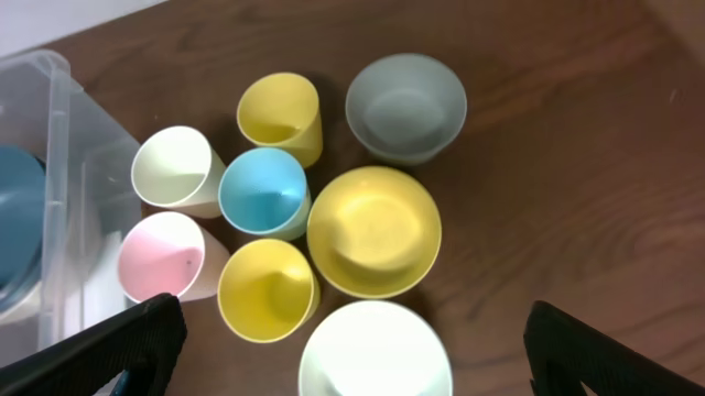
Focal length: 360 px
Sliding the pink cup at column 174, row 257 straight sideways out of the frame, which way is the shorter trip, left or right? left
If the robot turned its wrist camera as little as possible so that the pink cup at column 174, row 257 ended up dead centre, would it turn right or left? left
